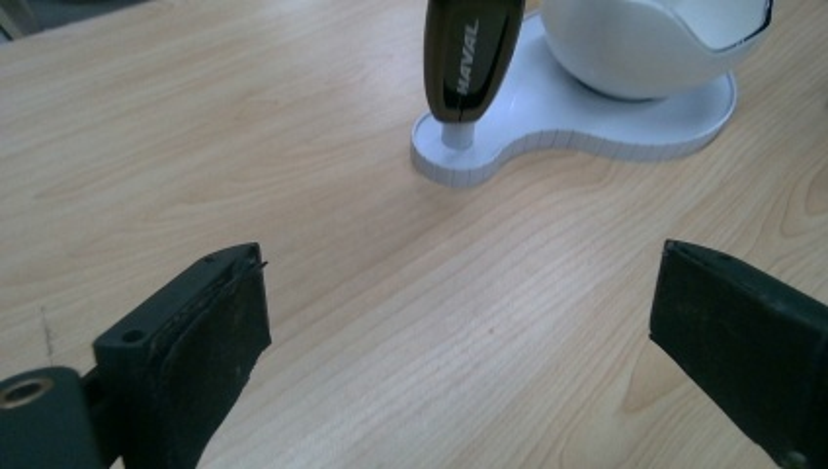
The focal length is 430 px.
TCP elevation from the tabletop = 104 millimetres.
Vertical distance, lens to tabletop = 202 millimetres.
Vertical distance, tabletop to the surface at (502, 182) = 0 millimetres.
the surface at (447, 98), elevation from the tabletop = 65 millimetres.
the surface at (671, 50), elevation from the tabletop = 70 millimetres.
